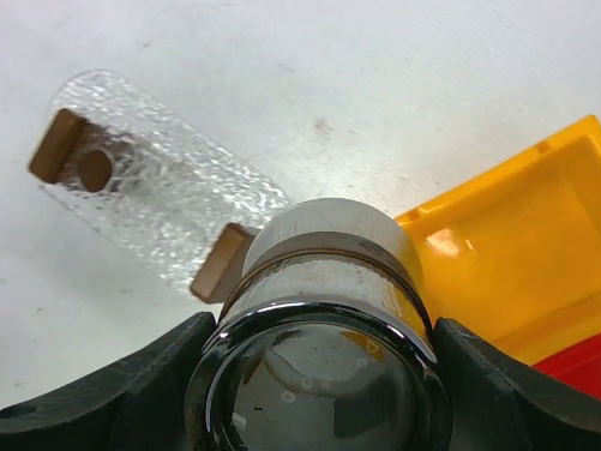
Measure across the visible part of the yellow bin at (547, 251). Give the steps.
Physical size ≈ 11.7 cm
Edge pixels: (495, 168), (585, 339)
Apparent size = √((585 − 495)² + (339 − 168)²) = 193 px
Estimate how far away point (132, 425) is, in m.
0.08
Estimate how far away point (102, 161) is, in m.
0.37
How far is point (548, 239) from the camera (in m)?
0.36
